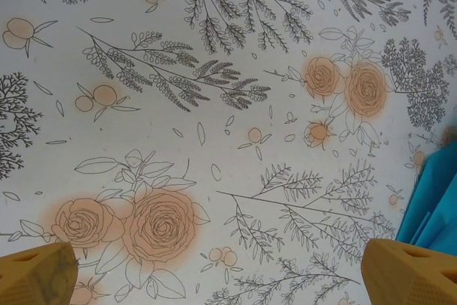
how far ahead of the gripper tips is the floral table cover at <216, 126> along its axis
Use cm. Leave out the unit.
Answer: 9.5
